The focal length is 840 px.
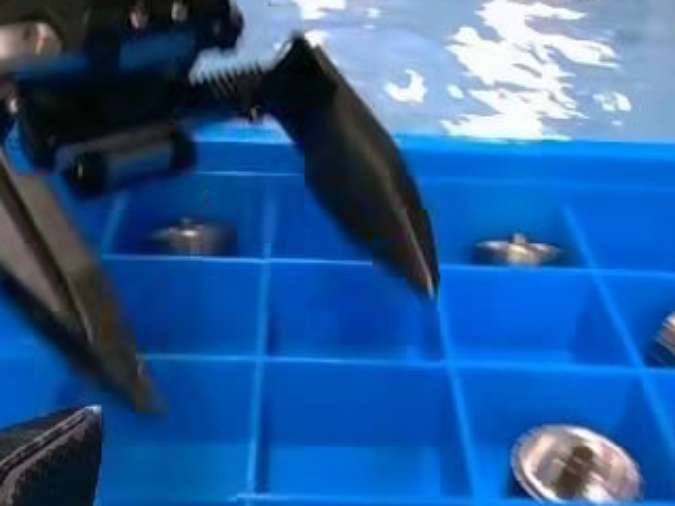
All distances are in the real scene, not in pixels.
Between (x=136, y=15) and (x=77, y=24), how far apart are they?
0.01m

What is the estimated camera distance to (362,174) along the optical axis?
0.714 ft

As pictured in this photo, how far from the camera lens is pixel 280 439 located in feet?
0.79

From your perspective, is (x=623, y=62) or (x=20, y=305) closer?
(x=20, y=305)

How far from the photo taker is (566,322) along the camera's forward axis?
0.28 m

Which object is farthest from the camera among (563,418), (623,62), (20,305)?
(623,62)

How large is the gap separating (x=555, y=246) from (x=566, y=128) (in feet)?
0.56

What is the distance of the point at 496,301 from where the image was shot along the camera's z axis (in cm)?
27.9

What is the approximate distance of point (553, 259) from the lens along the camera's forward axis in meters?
0.30

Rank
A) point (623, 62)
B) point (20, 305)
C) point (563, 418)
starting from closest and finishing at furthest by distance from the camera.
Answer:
point (20, 305)
point (563, 418)
point (623, 62)

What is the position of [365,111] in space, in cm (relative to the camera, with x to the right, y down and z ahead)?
(0.7, -3.6, 22.2)

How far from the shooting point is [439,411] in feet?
0.79

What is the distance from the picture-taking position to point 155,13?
186mm

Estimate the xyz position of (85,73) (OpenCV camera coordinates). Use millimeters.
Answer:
(-56, -40, 188)

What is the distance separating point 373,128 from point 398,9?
1.406ft

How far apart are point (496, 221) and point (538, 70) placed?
0.25 m

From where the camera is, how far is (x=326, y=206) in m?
0.23

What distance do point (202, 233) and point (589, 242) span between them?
0.14m

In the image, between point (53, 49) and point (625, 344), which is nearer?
point (53, 49)

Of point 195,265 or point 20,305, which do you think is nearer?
point 20,305

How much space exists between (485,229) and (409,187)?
4.22 inches

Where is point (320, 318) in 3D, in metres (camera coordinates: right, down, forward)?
(-0.006, 0.022, 0.275)

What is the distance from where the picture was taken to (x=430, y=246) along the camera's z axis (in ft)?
0.69
